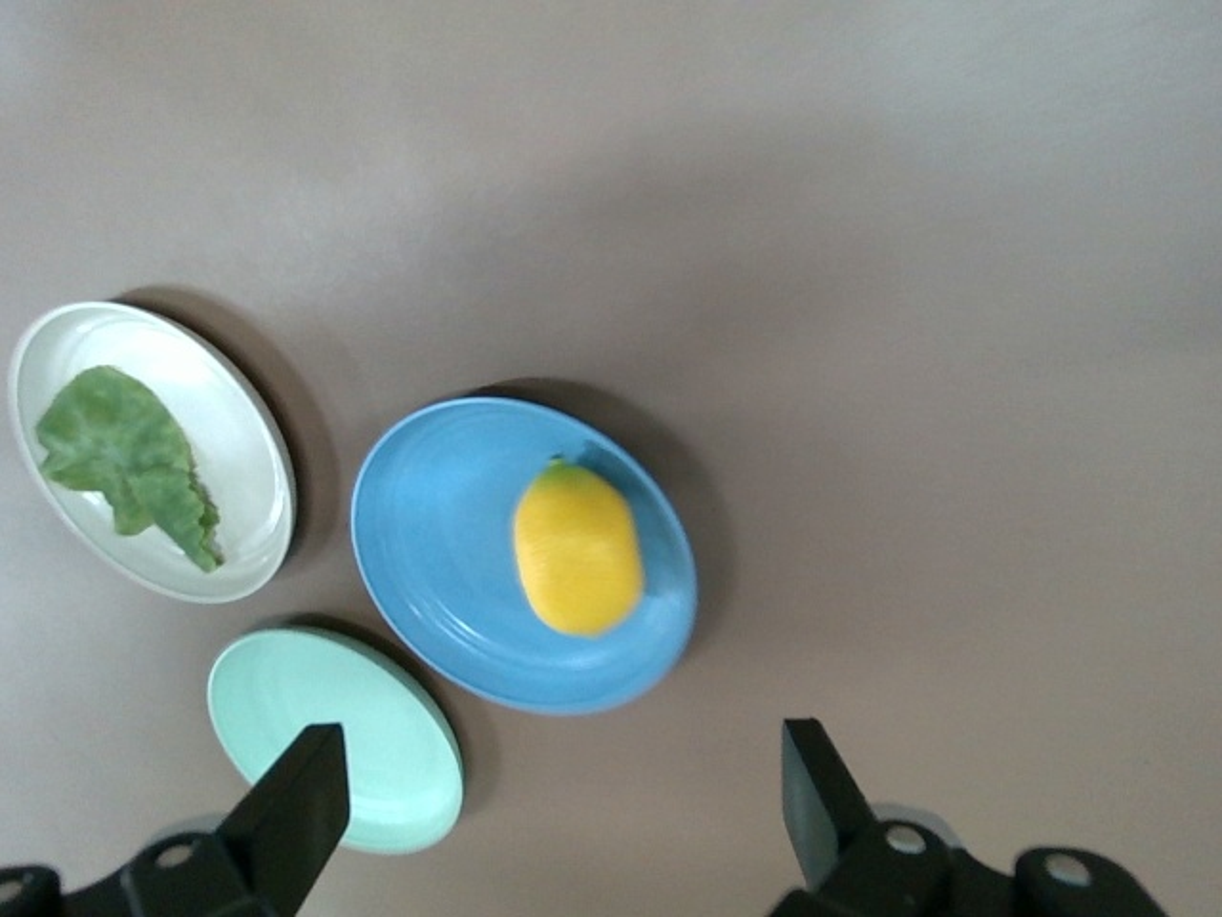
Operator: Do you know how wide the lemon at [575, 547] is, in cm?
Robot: Around 5.8 cm.
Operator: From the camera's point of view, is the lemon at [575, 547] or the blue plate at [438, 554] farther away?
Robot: The blue plate.
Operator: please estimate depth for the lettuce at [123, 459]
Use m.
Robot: Around 0.456 m.
